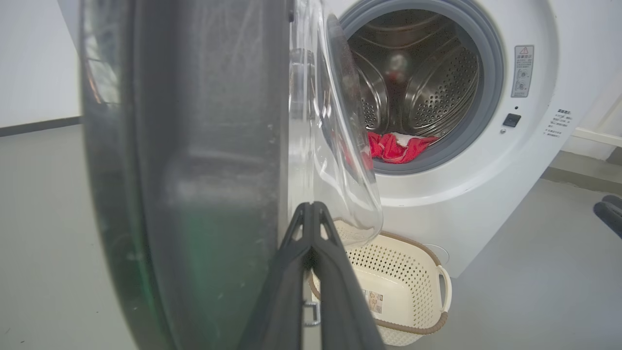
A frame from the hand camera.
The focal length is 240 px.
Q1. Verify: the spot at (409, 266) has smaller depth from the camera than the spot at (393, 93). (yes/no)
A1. yes

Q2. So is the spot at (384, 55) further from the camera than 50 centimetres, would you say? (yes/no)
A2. yes

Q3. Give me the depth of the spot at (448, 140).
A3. 46.8 centimetres

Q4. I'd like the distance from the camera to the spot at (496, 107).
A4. 39.9 centimetres

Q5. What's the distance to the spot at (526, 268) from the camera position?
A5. 71.2 centimetres

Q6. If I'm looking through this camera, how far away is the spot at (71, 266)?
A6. 62.7 centimetres

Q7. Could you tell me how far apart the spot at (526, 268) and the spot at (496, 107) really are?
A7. 61.5 centimetres

